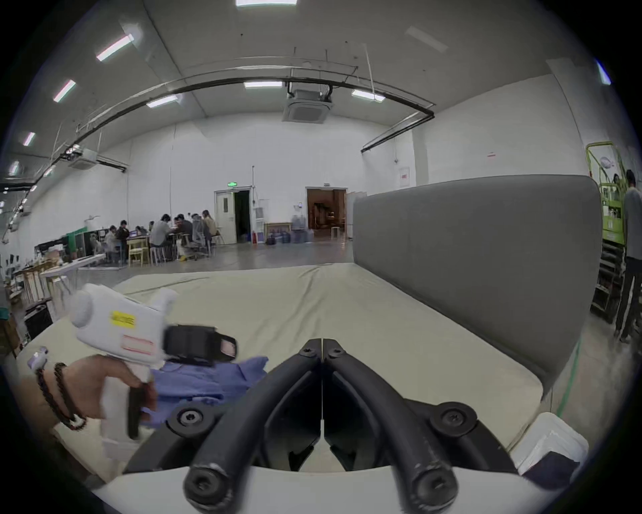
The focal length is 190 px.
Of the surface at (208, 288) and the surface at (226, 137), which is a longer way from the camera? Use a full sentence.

Seen from the camera, of the surface at (208, 288) and the surface at (226, 137) the further one is the surface at (226, 137).

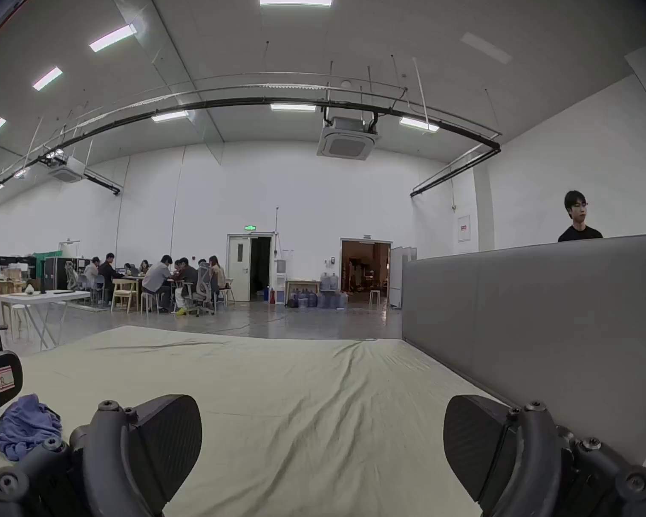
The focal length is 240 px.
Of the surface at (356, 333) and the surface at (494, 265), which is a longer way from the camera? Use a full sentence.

Seen from the camera, of the surface at (356, 333) and the surface at (494, 265) the further one is the surface at (356, 333).

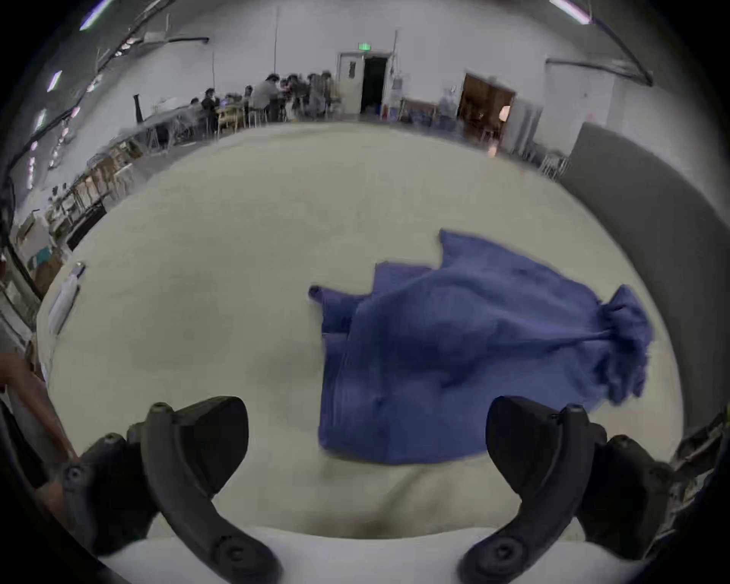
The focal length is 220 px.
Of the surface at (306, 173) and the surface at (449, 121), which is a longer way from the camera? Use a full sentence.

Seen from the camera, of the surface at (306, 173) and the surface at (449, 121) the further one is the surface at (449, 121).

